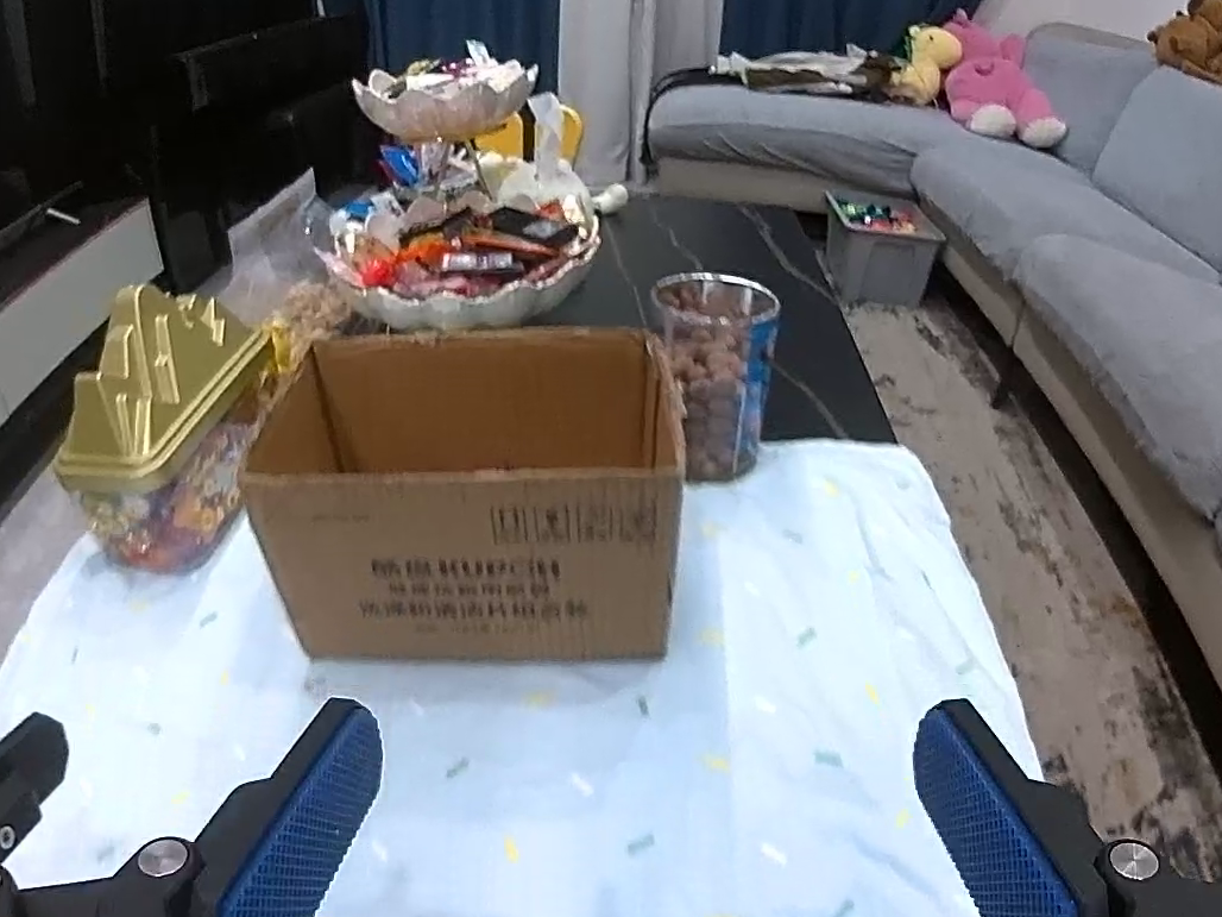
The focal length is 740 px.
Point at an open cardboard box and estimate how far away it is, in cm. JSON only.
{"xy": [472, 510], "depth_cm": 35.3}
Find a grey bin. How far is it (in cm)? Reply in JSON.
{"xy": [882, 249], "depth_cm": 170.3}
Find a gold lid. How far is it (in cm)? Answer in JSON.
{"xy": [163, 439], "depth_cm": 43.4}
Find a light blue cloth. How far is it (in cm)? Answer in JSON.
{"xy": [638, 820], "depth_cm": 36.3}
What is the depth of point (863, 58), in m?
2.006
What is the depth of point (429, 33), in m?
2.183
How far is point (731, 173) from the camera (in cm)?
189.7
